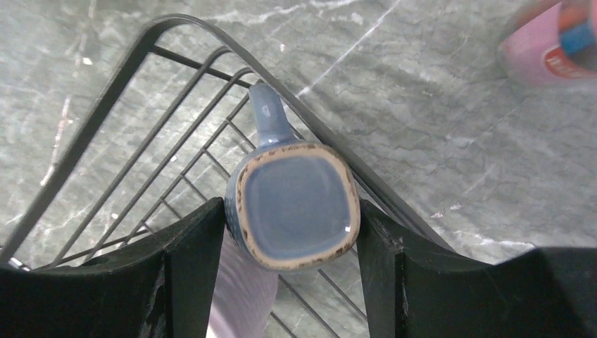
Length of the straight line joining the small blue-grey cup located at column 296, row 204 and the small pink bottle located at column 556, row 42 in mm? Leave out the unit.
123
Please report the distance between the lens and the small blue-grey cup located at column 296, row 204. Measure in mm. Leave out the unit.
111
Who is nearer to the camera, the small pink bottle located at column 556, row 42 or point column 362, row 26?
small pink bottle located at column 556, row 42
